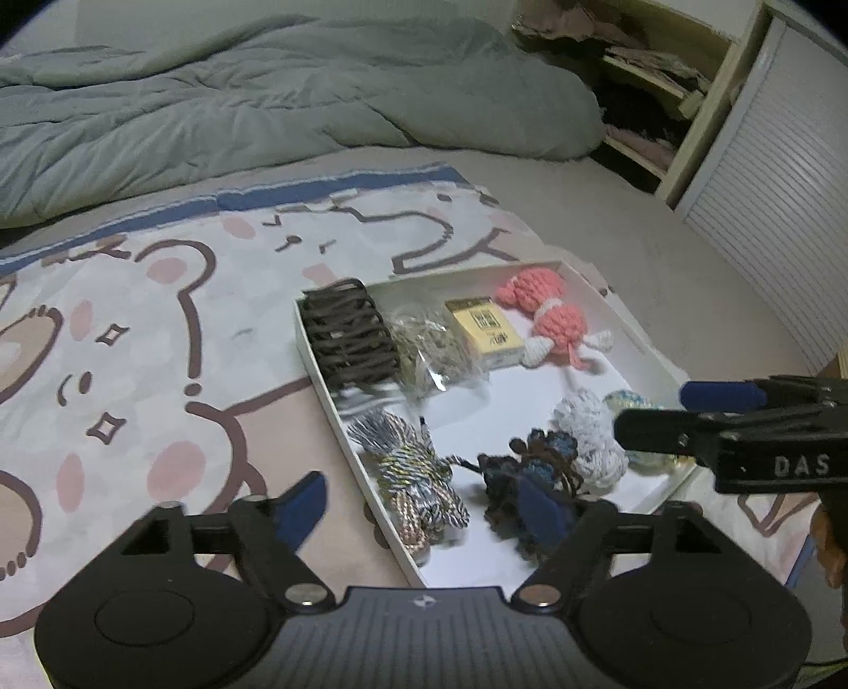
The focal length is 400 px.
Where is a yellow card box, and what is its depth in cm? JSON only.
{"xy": [493, 338], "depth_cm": 34.8}
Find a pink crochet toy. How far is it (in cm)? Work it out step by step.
Position in the image: (537, 290)
Opposite edges: (508, 282), (585, 368)
Apparent size = sqrt((585 - 508)^2 + (368 - 282)^2) = 115 px
Real size ≈ 12.4 cm
Distance from the camera = focal length * real size / apparent size = 400 * 12.4 / 115 = 43.1 cm
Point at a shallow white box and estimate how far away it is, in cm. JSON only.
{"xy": [469, 422], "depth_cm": 32.0}
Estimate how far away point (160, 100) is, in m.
0.433
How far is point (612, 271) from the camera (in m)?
0.583
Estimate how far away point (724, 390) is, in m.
0.188
